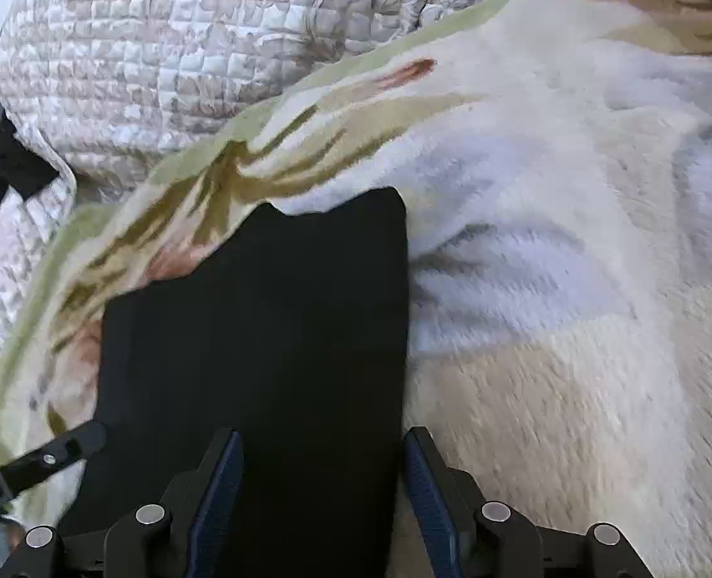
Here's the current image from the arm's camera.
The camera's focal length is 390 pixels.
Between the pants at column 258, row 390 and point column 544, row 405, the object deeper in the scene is the pants at column 258, row 390.
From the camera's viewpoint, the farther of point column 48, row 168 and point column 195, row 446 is point column 48, row 168.
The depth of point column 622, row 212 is 12.1 cm.
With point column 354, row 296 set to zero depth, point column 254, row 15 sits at 19.8 cm.
